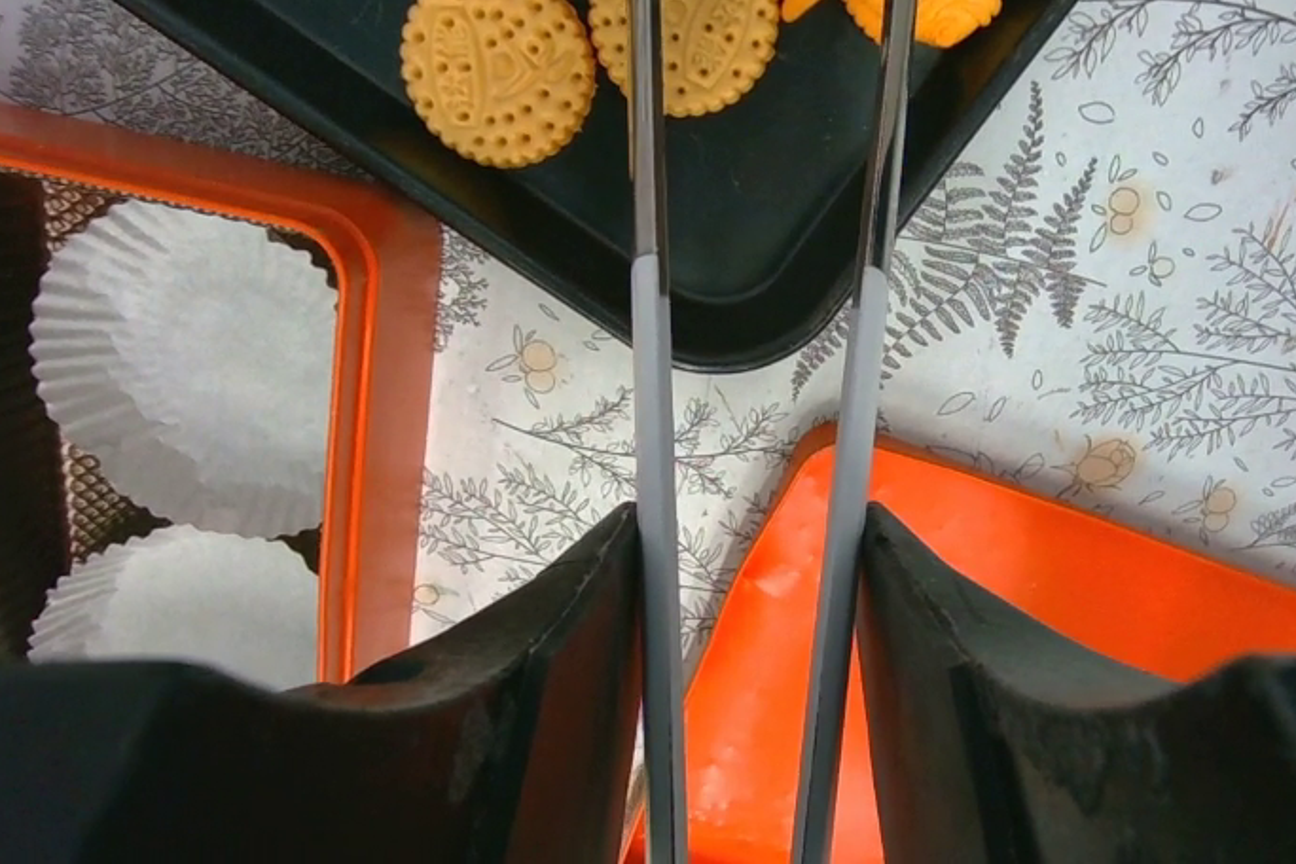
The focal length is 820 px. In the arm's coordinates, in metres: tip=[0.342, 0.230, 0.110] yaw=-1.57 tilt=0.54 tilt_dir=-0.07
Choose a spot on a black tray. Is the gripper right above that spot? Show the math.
Black tray: at (288, 19)
Where the gripper would land: (741, 364)
Offset right in the picture ≈ -0.116 m
Offset up in the picture ≈ 0.097 m
Picture right, in the arm's axes = (cos(yaw), sin(yaw)) = (cos(-1.57), sin(-1.57)) = (0.001, -1.000)
Picture up, in the arm's axes = (-sin(yaw), cos(yaw)) = (1.000, 0.001)
Move = offset right * picture right + offset up * picture up = -0.116 * (0.001, -1.000) + 0.097 * (1.000, 0.001) = (0.097, 0.116) m
Target = tip + move = (0.342, 0.230) + (0.097, 0.116) = (0.439, 0.346) m
Distance to move = sqrt(0.097^2 + 0.116^2) = 0.151 m
Lined up (within 0.02 m)? 0.151 >= 0.02, so no
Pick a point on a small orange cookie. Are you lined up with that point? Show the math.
Small orange cookie: at (499, 69)
Where the gripper would land: (741, 364)
Offset right in the picture ≈ -0.060 m
Offset up in the picture ≈ 0.083 m
Picture right, in the arm's axes = (cos(yaw), sin(yaw)) = (cos(-1.57), sin(-1.57)) = (0.001, -1.000)
Picture up, in the arm's axes = (-sin(yaw), cos(yaw)) = (1.000, 0.001)
Move = offset right * picture right + offset up * picture up = -0.060 * (0.001, -1.000) + 0.083 * (1.000, 0.001) = (0.083, 0.060) m
Target = tip + move = (0.342, 0.230) + (0.083, 0.060) = (0.425, 0.290) m
Distance to move = sqrt(0.083^2 + 0.060^2) = 0.102 m
Lined up (within 0.02 m)? 0.102 >= 0.02, so no
